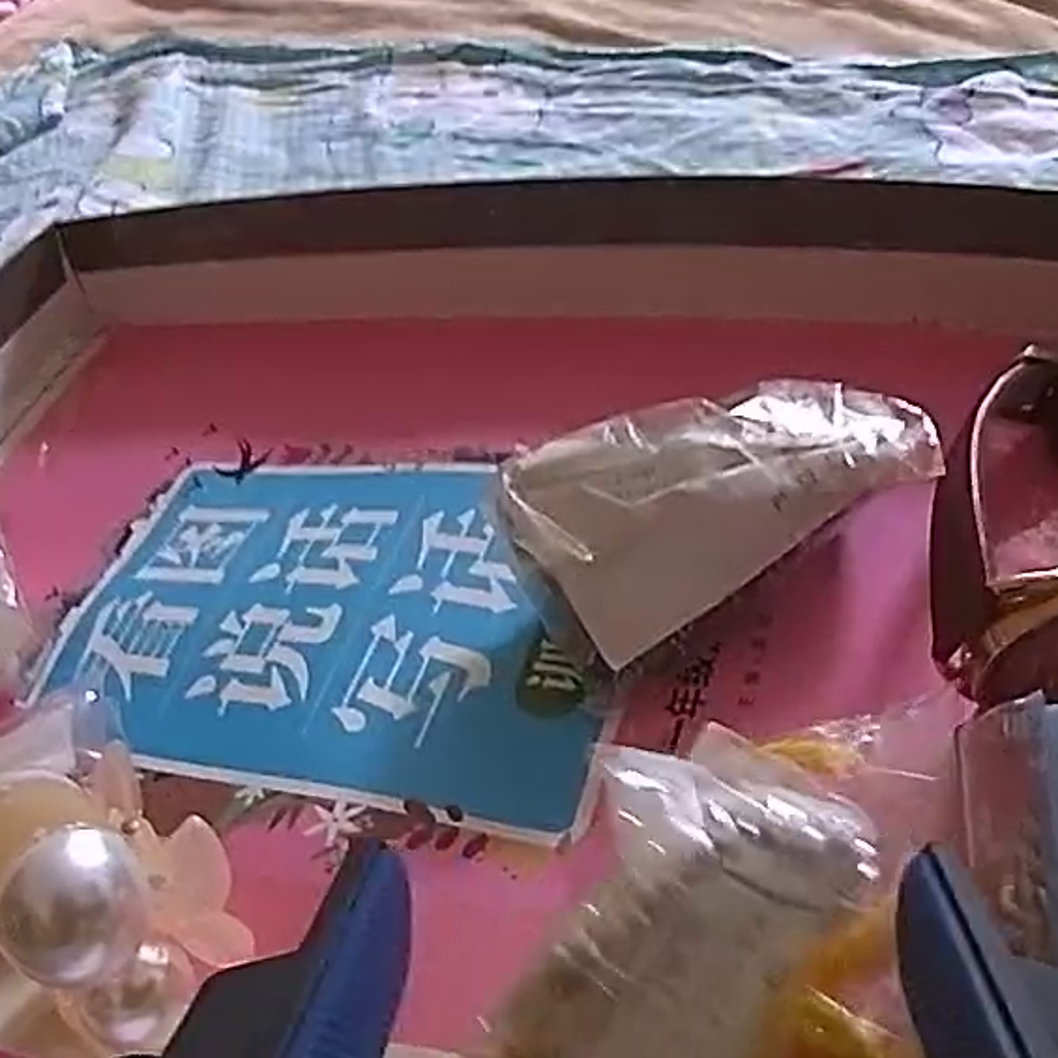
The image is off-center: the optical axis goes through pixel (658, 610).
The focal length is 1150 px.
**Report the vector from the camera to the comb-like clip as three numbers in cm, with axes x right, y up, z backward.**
(0.2, -4.6, -13.0)

